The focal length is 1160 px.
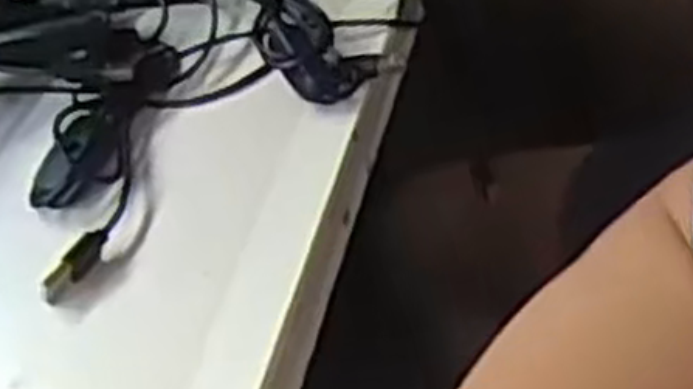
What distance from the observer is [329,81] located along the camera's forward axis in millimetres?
473

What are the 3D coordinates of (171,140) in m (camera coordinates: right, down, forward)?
(-0.070, -0.021, 0.475)

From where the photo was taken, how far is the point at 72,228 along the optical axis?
1.440 feet

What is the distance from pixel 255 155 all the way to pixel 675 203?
0.595 ft

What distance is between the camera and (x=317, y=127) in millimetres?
477

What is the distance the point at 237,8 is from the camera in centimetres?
54.5

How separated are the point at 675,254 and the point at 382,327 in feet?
1.800

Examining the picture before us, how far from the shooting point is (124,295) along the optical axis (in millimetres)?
411

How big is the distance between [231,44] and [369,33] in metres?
0.060

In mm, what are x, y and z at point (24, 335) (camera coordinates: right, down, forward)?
(-110, 49, 403)

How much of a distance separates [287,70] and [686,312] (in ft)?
0.677

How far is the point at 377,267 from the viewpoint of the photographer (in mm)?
846

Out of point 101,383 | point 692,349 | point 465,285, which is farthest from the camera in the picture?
point 465,285

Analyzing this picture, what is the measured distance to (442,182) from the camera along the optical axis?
809 millimetres

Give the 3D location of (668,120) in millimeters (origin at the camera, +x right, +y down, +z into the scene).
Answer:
(222, -51, 790)

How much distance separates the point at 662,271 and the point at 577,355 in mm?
37

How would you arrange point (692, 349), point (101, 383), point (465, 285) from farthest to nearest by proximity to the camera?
point (465, 285) → point (101, 383) → point (692, 349)

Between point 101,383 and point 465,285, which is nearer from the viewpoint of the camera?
point 101,383

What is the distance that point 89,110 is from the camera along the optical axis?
47.5cm

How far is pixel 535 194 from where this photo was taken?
0.833 meters

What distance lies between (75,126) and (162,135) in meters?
0.034
